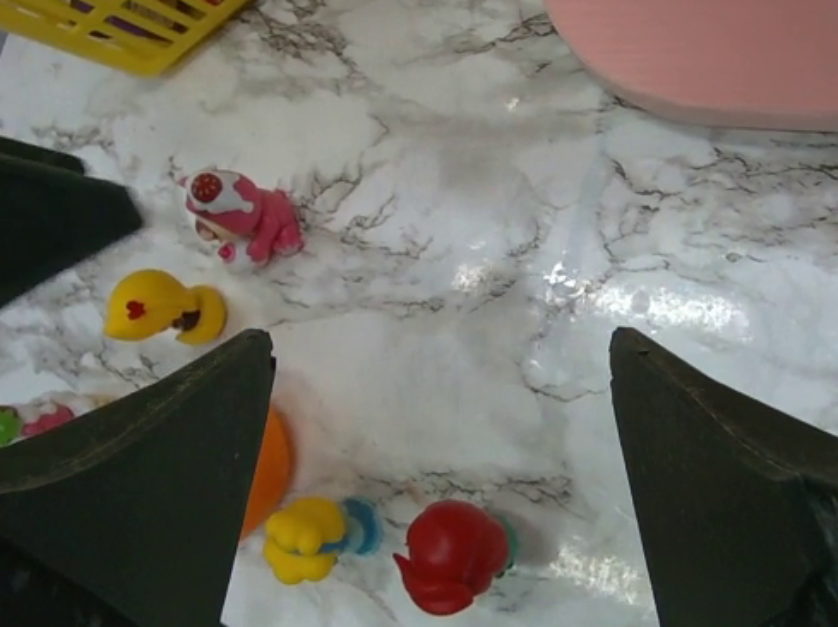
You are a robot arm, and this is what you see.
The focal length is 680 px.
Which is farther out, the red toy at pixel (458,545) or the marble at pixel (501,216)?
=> marble
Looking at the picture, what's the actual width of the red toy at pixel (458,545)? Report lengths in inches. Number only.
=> 1.5
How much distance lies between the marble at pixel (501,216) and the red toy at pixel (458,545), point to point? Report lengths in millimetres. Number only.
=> 137
